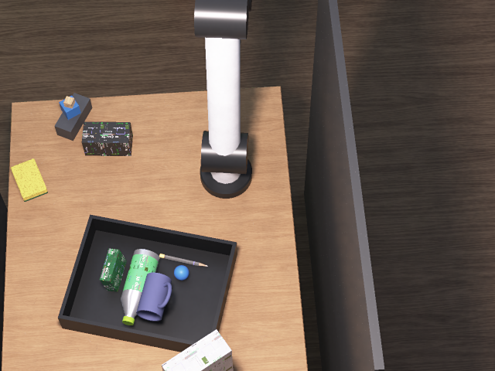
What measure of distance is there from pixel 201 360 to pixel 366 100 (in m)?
1.68

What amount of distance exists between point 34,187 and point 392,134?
1444 mm

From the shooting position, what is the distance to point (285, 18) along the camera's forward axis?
4.25 m

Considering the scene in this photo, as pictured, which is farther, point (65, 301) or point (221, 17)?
point (65, 301)

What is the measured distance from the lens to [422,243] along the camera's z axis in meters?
3.80

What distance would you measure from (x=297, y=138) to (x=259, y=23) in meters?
0.52

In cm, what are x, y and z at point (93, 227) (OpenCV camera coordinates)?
(-41.3, 11.3, 302.3)

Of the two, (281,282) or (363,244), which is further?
(281,282)

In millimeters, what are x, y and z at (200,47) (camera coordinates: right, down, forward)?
(-174, -514, 4191)

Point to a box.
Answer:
(113, 270)

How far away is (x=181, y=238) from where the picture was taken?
2980mm

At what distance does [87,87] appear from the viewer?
4112 mm

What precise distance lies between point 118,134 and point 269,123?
43.2cm

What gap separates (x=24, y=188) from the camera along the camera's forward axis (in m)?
3.09

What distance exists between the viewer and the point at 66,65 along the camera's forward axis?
4160mm

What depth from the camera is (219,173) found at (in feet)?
9.96

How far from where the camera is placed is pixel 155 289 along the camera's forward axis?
9.351 ft

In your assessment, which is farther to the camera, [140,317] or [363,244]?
[140,317]
